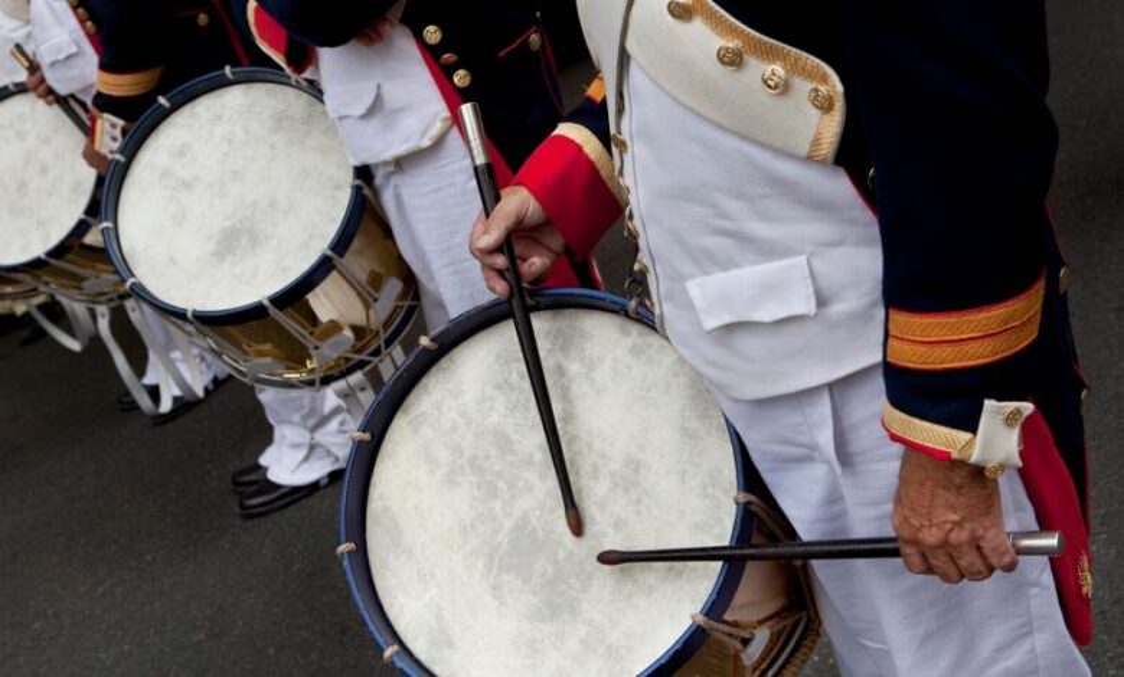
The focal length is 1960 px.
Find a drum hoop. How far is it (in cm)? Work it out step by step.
Position in the image: (139, 143)
Opposite edges: (150, 108), (300, 298)
Size in the image = sqrt((300 - 150)**2 + (298 - 108)**2) = 242 px
True size ~ 31.4 cm
Depth = focal length * true size / size in the image = 1960 * 31.4 / 242 = 254.3 cm
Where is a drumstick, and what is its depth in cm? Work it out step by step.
Position in the image: (826, 549)
Opposite edges: (597, 558), (1064, 545)
Size in the image = sqrt((1064 - 597)**2 + (558 - 545)**2) = 467 px
True size ~ 39.5 cm
Depth = focal length * true size / size in the image = 1960 * 39.5 / 467 = 165.8 cm
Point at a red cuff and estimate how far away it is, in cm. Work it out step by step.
Position in the image: (571, 192)
Opposite edges: (543, 141), (598, 239)
Size in the image = sqrt((598 - 543)**2 + (239 - 141)**2) = 112 px
True size ~ 11.0 cm
Depth = focal length * true size / size in the image = 1960 * 11.0 / 112 = 192.5 cm
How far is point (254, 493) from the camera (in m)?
3.238
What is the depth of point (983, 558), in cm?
158.5
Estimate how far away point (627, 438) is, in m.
1.872
